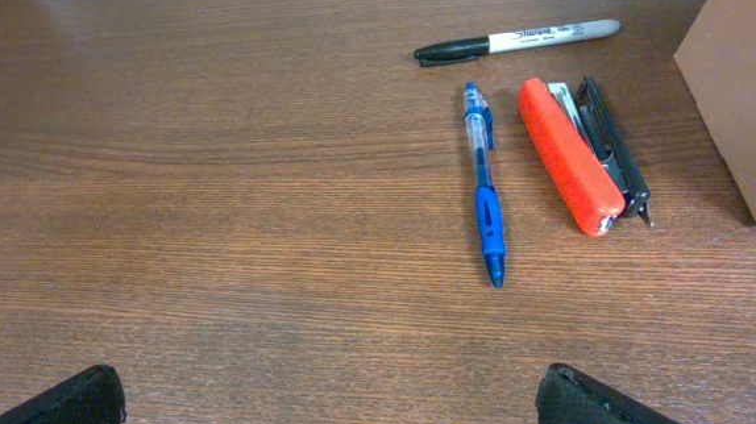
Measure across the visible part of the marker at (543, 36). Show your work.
Actual size ≈ 13.6 cm
Edge pixels: (417, 58), (619, 24)
Size in pixels = √((619 − 417)² + (58 − 24)²) = 205 px
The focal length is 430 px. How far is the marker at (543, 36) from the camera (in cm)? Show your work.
Distance = focal length × actual size ÷ size in pixels = 430 × 13.6 ÷ 205 = 28.5 cm
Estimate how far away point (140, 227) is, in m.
0.265
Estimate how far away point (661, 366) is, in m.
0.180
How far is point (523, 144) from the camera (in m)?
0.255
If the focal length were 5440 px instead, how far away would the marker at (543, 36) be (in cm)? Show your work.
Distance = focal length × actual size ÷ size in pixels = 5440 × 13.6 ÷ 205 = 360.9 cm
